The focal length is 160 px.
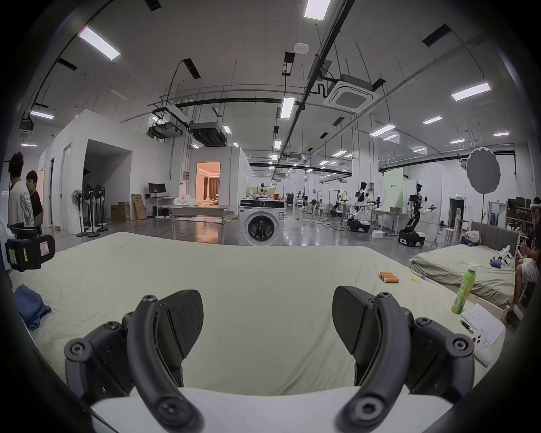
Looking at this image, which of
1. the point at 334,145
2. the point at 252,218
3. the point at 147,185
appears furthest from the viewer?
the point at 334,145

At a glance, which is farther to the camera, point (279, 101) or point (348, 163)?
point (348, 163)

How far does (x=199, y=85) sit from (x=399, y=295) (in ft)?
24.151

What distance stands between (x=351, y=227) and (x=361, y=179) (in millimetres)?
3050

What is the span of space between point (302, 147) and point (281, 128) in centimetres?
165.3

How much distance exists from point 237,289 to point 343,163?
9.215m

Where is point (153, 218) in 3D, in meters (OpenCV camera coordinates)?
(-4.378, 0.038, 4.938)

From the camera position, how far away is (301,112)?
6661 mm

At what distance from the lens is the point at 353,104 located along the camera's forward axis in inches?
111.26

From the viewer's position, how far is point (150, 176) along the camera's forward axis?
16.048 feet

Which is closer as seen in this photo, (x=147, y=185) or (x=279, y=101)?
(x=279, y=101)

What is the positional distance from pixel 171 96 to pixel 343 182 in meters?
9.164

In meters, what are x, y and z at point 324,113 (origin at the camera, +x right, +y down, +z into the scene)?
(2.622, -5.010, 6.459)

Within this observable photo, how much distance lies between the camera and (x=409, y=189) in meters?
3.695

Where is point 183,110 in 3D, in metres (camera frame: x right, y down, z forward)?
(-3.663, -4.485, 5.139)

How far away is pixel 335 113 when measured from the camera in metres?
6.307

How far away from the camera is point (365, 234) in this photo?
4.098 metres

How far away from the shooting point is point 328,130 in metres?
8.137

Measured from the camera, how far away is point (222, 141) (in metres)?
6.230

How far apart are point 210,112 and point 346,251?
867.4 cm

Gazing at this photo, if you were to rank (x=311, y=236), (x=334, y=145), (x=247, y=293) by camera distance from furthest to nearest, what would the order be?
(x=334, y=145), (x=311, y=236), (x=247, y=293)

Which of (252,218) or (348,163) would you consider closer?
(252,218)

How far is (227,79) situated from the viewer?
13.862 ft
